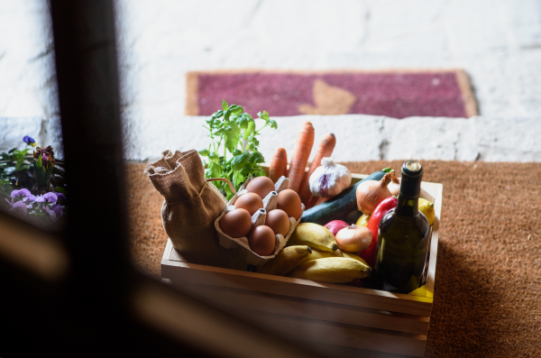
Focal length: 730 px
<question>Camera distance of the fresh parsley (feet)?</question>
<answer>The distance from the camera to the fresh parsley comes out to 5.5 ft.</answer>
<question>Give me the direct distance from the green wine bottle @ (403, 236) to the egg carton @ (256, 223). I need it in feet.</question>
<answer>In the real scene, the green wine bottle @ (403, 236) and the egg carton @ (256, 223) are separated by 1.0 ft, point to point.</answer>
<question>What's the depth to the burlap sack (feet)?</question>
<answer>Judging by eye, the burlap sack is 4.7 ft from the camera.</answer>
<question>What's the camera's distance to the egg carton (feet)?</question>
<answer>Along the camera's viewing axis, the egg carton is 4.9 ft out.</answer>
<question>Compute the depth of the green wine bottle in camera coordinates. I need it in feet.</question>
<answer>The green wine bottle appears at a camera distance of 4.6 ft.</answer>
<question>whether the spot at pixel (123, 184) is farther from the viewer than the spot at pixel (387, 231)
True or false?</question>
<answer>true</answer>
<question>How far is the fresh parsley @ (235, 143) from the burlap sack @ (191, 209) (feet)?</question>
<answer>The distance from the fresh parsley @ (235, 143) to the burlap sack @ (191, 209) is 0.9 ft.</answer>
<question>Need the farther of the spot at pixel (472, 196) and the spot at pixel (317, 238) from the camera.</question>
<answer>Of the spot at pixel (472, 196) and the spot at pixel (317, 238), the more distant from the viewpoint is the spot at pixel (472, 196).</answer>
